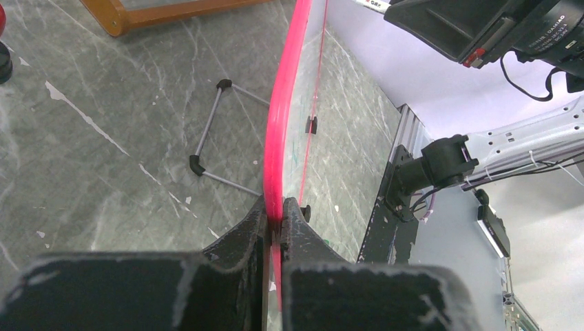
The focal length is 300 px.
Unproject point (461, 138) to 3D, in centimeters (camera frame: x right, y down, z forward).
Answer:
(31.1, -5.2, 53.8)

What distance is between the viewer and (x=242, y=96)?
1.459ft

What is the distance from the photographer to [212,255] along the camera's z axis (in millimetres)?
77

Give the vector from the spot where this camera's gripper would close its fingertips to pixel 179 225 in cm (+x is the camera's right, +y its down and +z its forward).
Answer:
(-11.2, 4.4, 16.5)

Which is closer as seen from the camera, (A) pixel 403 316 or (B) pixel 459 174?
(A) pixel 403 316

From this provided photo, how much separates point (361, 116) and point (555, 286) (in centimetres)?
86.1

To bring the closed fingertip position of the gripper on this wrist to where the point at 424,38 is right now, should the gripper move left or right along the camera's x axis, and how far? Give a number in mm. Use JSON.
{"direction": "right", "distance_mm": 132}

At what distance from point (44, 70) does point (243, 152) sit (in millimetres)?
225

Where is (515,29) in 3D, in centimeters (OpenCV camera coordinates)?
(18.2, -11.1, 23.8)

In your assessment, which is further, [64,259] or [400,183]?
[400,183]

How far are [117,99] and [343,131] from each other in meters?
0.394

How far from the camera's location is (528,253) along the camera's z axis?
941mm

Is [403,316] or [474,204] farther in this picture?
[474,204]

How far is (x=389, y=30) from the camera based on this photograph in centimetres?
73.5

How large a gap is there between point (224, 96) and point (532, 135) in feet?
1.650

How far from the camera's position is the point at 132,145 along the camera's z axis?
0.314 m

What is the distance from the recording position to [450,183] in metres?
0.540

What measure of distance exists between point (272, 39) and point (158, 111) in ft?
0.952

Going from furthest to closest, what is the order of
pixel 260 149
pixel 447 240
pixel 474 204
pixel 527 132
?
1. pixel 474 204
2. pixel 447 240
3. pixel 527 132
4. pixel 260 149

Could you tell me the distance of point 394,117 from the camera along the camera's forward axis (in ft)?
2.501

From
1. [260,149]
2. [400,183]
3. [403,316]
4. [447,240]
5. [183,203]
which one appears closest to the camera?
[403,316]

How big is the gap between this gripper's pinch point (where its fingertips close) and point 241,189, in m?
0.239

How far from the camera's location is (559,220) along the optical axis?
89.4cm

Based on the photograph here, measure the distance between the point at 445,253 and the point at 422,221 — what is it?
99mm

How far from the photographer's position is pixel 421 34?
10.93 inches

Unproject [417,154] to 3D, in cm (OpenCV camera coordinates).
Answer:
(32.6, -3.4, 76.3)

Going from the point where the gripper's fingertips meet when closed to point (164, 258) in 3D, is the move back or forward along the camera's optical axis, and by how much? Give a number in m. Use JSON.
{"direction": "back", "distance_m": 0.115}
